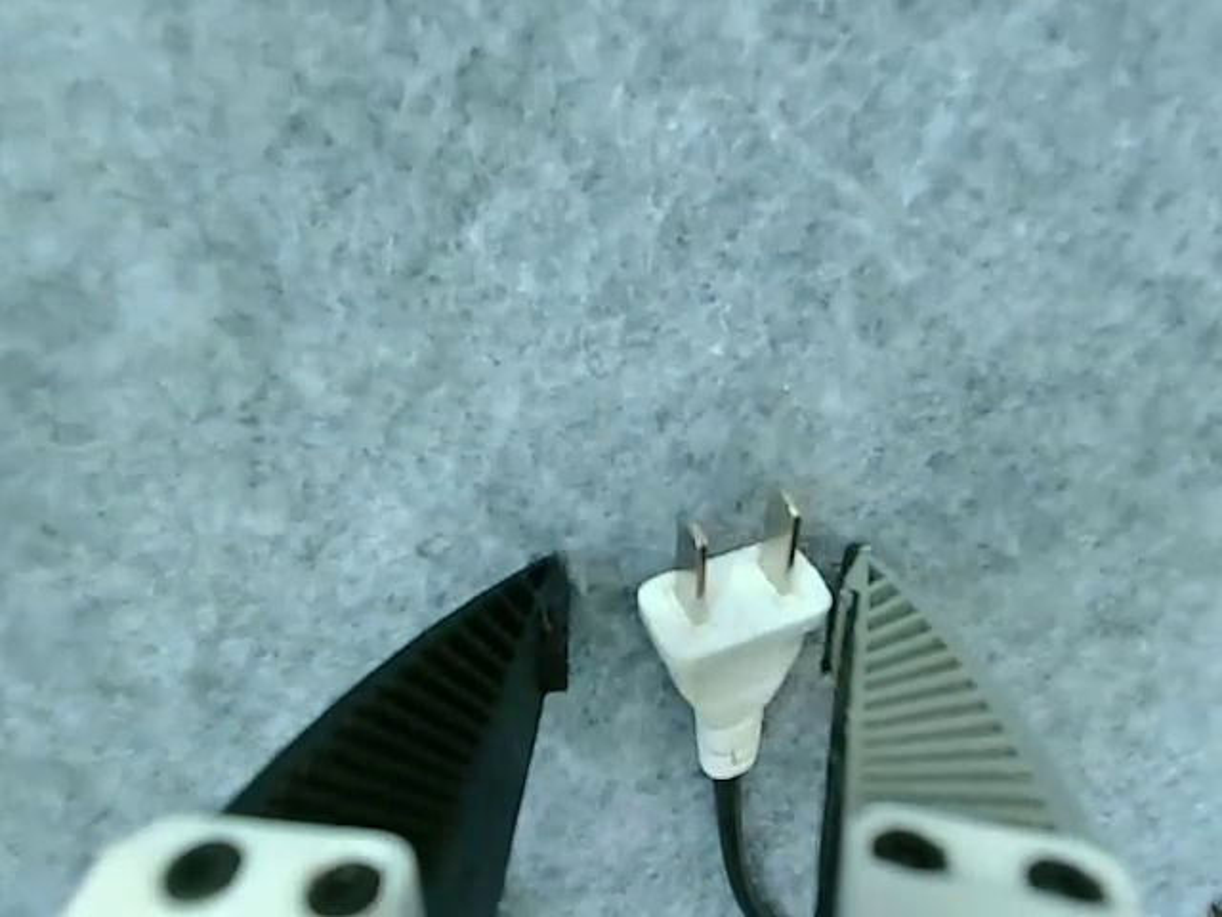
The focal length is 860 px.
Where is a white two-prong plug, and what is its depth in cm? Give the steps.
Pixel: (736, 623)
Edges: (667, 668), (831, 605)
Size in pixels = √((831 - 667)² + (668 - 605)²) = 176 px
Physical size ≈ 2.4 cm
Distance = focal length · physical size / size in pixels = 860 · 2.4 / 176 = 11.7 cm
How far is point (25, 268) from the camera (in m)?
0.086
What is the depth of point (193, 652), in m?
0.113
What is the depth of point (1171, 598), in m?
0.139
